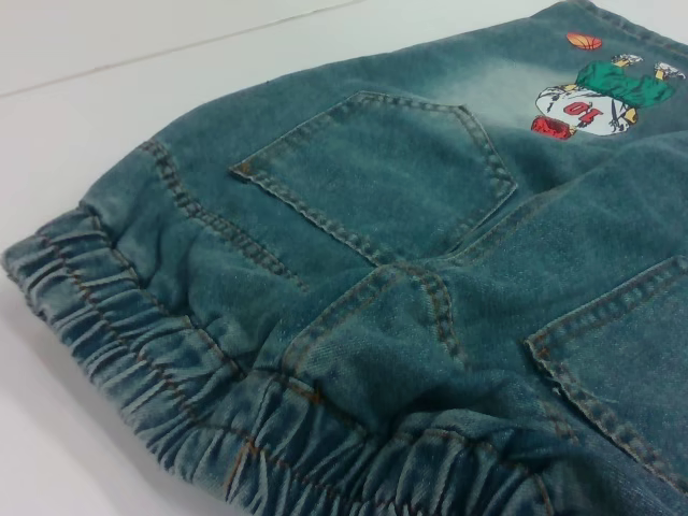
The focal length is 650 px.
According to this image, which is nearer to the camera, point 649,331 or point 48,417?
point 48,417

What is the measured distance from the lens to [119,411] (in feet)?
0.765

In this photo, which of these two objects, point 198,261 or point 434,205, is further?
point 434,205

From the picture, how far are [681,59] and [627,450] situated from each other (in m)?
0.381

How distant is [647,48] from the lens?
1.688 feet

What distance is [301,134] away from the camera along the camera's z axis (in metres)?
0.362

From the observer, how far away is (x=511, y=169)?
0.363 m

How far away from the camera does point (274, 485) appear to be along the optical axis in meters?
0.216

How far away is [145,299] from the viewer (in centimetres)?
26.4

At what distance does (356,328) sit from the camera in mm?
246

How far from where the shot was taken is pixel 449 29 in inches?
20.20

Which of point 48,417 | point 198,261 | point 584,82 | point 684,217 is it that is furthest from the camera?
point 584,82

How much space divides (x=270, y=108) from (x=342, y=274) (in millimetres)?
135

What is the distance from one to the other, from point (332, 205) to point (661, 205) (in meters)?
0.161

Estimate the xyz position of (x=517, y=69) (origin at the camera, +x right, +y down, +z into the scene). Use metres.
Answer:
(0.128, -0.136, 0.466)

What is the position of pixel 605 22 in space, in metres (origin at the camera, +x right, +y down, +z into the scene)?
(0.220, -0.196, 0.541)

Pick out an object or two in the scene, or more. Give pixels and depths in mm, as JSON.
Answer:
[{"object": "waist", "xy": [162, 377], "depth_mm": 240}]

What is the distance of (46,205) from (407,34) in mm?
302
